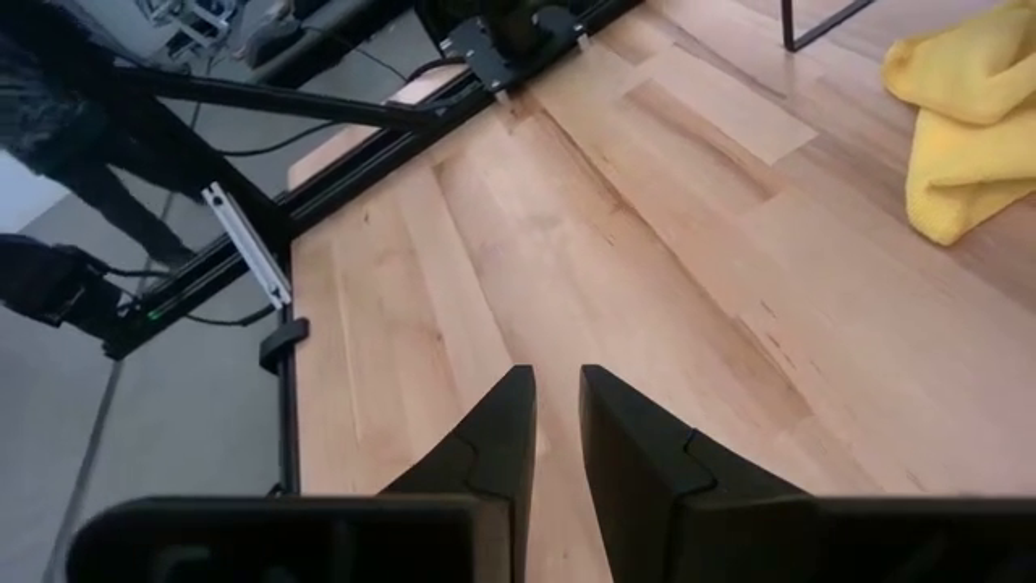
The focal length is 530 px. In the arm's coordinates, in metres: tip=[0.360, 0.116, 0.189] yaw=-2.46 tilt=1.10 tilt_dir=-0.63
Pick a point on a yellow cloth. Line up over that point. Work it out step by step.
Yellow cloth: pixel (959, 72)
Going straight down, the gripper lands at: (729, 573)
Offset right in the picture ≈ 0.194 m
Offset up in the picture ≈ 0.242 m
Picture right, in the arm's axes = (cos(yaw), sin(yaw)) = (cos(-2.46), sin(-2.46)) = (-0.777, -0.630)
Picture up, in the arm's axes = (-sin(yaw), cos(yaw)) = (0.630, -0.777)
Move = offset right · picture right + offset up · picture up = 0.194 · (-0.777, -0.630) + 0.242 · (0.630, -0.777) = (0.002, -0.310) m
Goal = tip + move = (0.360, 0.116) + (0.002, -0.310) = (0.362, -0.194) m
Length of the move = √(0.002² + (-0.310)²) = 0.310 m
Already lined up (within 0.02 m)? 0.310 ≥ 0.02, so no
